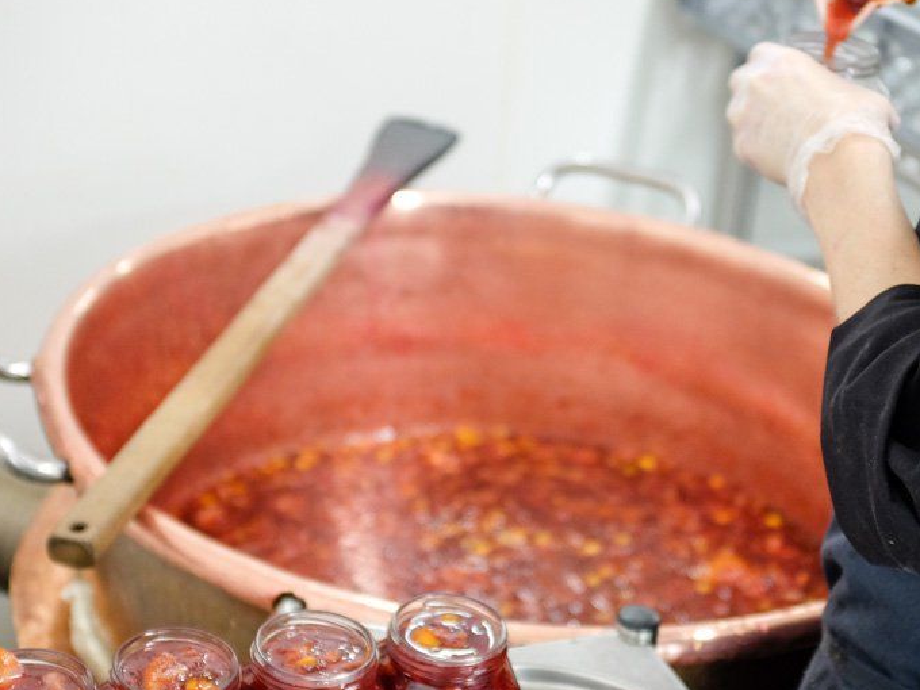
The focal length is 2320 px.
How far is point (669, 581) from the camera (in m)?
2.388
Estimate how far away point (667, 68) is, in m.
3.085
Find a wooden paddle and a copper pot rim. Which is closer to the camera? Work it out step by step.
Wooden paddle: at (241, 347), depth ≈ 222.8 cm
Copper pot rim: at (319, 593), depth ≈ 182.4 cm
Comparison: 182.4 < 222.8
Answer: copper pot rim
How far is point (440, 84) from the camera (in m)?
2.929
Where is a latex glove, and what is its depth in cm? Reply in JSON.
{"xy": [798, 114], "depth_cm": 165.5}
